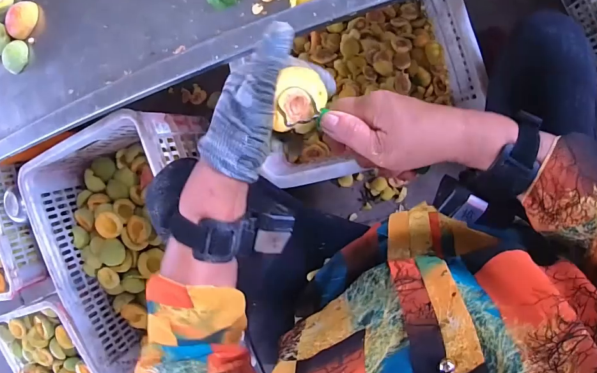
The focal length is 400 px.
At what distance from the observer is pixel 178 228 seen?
0.312m

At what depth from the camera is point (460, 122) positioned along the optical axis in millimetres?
271

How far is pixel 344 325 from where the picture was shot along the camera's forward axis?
313 mm

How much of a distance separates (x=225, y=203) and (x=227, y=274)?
72 millimetres

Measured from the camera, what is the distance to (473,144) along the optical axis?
269mm

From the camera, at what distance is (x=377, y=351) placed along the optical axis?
257mm

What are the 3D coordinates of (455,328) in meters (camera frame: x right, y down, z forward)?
(0.104, 0.098, 0.238)

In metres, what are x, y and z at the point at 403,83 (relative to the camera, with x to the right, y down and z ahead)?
(0.191, -0.180, 0.674)

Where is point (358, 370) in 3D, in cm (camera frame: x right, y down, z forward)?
(4.2, 12.7, 24.6)

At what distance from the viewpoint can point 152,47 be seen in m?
0.448

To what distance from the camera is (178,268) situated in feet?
1.044

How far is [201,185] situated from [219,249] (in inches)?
2.11

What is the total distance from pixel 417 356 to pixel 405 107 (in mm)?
177

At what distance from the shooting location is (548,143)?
26.0 cm

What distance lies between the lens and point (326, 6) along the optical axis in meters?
0.353
